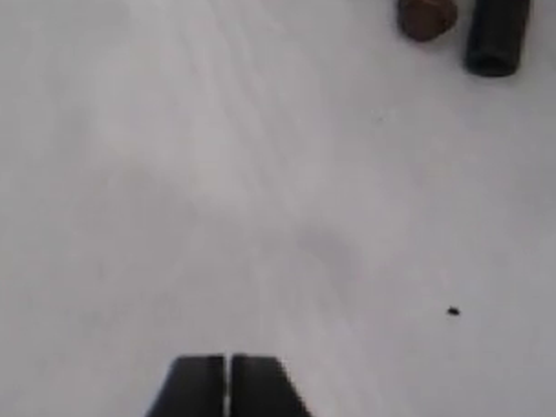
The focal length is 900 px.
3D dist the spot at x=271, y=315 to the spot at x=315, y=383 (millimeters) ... 23
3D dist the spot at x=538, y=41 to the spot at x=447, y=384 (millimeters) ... 128
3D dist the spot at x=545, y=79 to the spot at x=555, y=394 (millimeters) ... 107
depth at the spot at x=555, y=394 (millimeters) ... 282
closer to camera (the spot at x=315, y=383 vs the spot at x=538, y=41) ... spot at x=315, y=383
